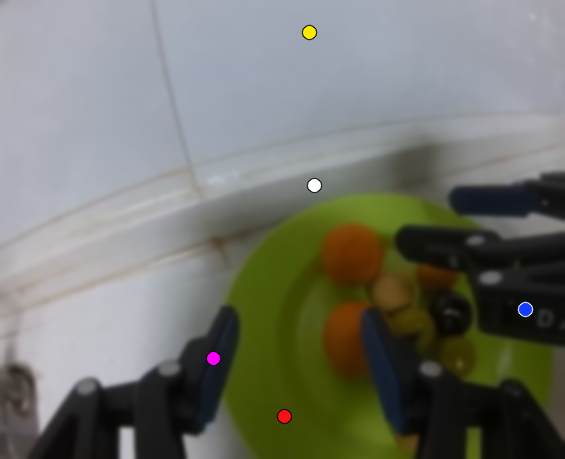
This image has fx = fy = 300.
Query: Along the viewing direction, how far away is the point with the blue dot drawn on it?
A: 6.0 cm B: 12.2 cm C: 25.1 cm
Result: A: 6.0 cm
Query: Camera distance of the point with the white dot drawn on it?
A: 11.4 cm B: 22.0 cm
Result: B: 22.0 cm
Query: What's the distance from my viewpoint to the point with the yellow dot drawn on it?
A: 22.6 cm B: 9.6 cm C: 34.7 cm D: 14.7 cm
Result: D: 14.7 cm
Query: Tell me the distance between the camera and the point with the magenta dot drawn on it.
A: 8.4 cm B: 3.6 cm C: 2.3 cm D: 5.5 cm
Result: A: 8.4 cm
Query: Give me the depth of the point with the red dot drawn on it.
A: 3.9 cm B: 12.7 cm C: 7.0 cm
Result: B: 12.7 cm
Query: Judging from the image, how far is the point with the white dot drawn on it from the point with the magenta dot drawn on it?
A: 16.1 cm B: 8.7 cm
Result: A: 16.1 cm
